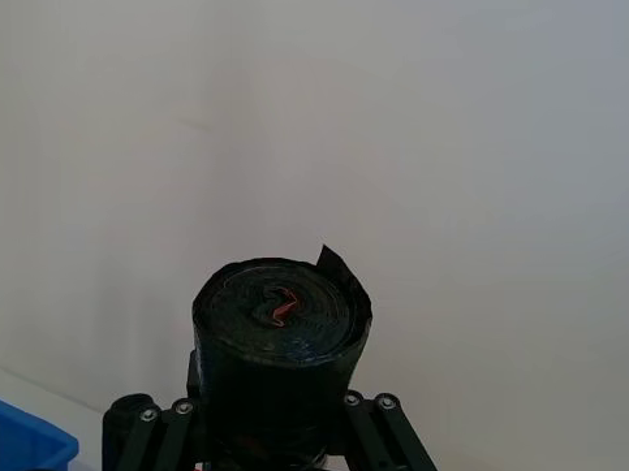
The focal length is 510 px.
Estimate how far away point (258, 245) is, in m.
0.471
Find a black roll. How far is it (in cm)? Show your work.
Position in the image: (281, 324)
Endpoints: (199, 370), (361, 352)
Span in pixels = √((361 - 199)² + (370 - 352)²) = 163 px
Real span ≈ 3.8 cm
Distance from the camera = focal length · real span / span in pixels = 510 · 3.8 / 163 = 11.9 cm
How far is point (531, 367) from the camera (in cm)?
37.5
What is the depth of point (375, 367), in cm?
43.3
